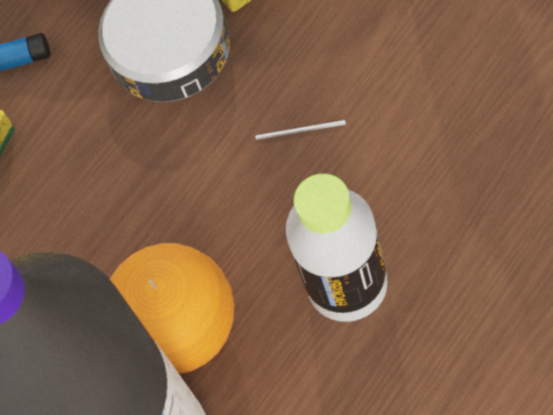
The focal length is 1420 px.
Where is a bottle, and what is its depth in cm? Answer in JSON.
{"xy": [336, 249], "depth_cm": 78.8}
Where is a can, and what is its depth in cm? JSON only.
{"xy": [164, 46], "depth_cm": 93.7}
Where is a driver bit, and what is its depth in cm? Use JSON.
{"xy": [301, 130], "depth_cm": 93.3}
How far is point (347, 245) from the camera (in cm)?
78.9
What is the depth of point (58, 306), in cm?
61.0
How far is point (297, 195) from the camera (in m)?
0.78
